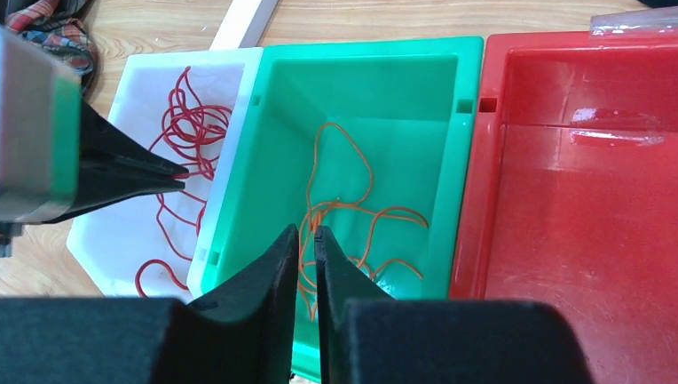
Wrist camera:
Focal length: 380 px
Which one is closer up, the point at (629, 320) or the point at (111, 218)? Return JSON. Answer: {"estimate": "point at (629, 320)"}
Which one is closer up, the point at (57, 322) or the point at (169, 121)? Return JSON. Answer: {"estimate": "point at (57, 322)"}
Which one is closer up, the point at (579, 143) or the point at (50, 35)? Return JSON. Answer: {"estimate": "point at (579, 143)"}
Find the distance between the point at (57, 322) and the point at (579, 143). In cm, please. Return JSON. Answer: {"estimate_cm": 24.6}
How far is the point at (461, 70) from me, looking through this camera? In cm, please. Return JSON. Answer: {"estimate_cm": 17.3}
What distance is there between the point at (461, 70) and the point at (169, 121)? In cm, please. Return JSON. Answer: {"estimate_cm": 22.0}
